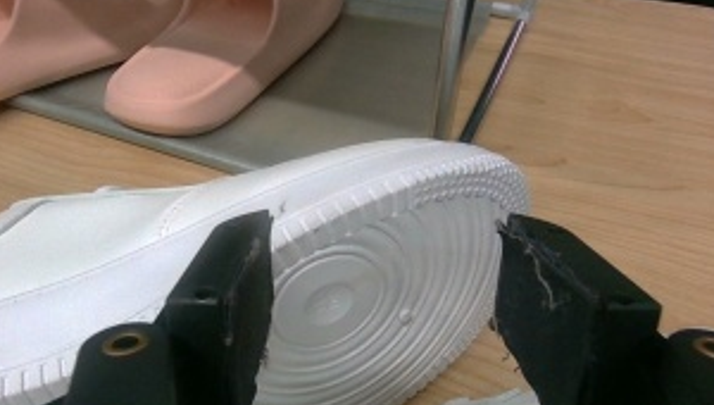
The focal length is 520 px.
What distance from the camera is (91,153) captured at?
0.330 m

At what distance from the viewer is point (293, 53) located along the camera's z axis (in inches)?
15.16

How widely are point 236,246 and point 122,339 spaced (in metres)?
0.026

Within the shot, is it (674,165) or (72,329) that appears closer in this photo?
(72,329)

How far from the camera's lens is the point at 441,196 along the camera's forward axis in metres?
0.162

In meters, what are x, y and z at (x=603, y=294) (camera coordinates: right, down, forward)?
(0.035, 0.013, 0.074)

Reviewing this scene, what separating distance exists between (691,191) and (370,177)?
9.41 inches

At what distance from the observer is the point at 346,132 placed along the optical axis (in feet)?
1.105

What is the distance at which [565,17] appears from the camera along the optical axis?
451mm

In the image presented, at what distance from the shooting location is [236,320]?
7.5 cm

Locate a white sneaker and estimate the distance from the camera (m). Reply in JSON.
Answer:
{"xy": [132, 275], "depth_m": 0.147}

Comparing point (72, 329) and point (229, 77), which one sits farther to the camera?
point (229, 77)

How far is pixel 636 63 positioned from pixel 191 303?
0.419 metres

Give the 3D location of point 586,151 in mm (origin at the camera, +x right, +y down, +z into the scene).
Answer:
(141, -31, 327)

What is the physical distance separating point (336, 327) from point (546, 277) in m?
0.093

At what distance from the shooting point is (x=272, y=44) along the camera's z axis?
36.1cm

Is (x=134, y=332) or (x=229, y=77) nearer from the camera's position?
(x=134, y=332)

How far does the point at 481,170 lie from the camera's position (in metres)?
0.168
